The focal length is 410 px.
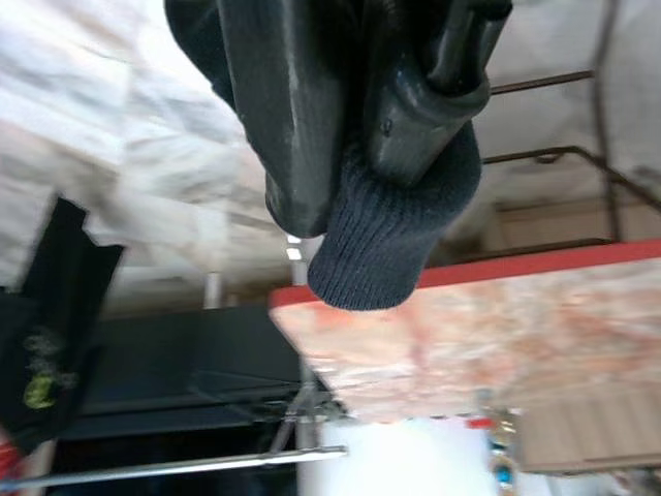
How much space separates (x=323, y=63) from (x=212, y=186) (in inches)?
50.66

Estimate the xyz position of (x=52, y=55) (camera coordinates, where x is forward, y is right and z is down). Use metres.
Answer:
(0.894, -0.615, -0.443)

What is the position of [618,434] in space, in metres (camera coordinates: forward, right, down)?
(1.074, 0.761, 0.472)

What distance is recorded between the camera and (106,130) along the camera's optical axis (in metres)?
1.081

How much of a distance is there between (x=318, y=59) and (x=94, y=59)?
105.3 centimetres

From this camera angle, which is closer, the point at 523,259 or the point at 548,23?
the point at 523,259

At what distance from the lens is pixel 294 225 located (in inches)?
3.48

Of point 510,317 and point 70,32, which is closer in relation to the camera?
point 510,317

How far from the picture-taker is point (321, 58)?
0.295 ft

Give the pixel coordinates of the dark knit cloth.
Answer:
(384, 248)

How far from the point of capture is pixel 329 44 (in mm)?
89

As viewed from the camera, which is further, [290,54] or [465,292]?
[465,292]

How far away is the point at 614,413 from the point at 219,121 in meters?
1.318

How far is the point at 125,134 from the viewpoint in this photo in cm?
109.6

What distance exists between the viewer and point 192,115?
1.058 metres

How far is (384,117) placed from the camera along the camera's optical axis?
0.093 metres

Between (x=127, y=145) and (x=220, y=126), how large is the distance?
27.3cm

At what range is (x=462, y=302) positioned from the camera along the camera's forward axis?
41.2 centimetres
